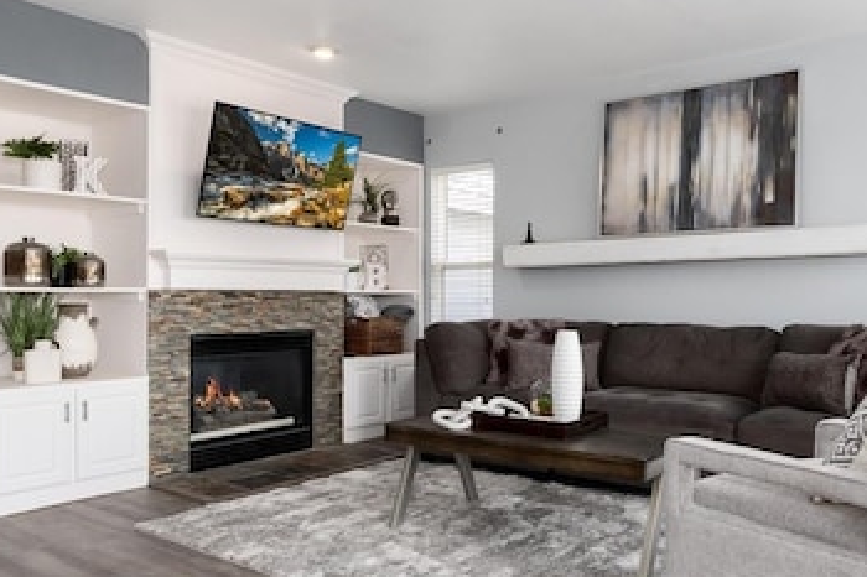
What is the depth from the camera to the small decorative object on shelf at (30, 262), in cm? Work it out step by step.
Edges: (2, 261), (53, 261)
Real span across the view: about 26.2 cm
Span in the image = 53 - 2 = 51 px
Focal length: about 810 px
Distance = focal length * real span / span in the image = 810 * 26.2 / 51 = 416.1 cm
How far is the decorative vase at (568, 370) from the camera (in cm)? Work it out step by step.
Edges: (567, 328), (566, 423)
Real span across the view: about 40.3 cm
Span in the image = sqrt((567 - 566)^2 + (423 - 328)^2) = 95 px
Distance = focal length * real span / span in the image = 810 * 40.3 / 95 = 343.6 cm
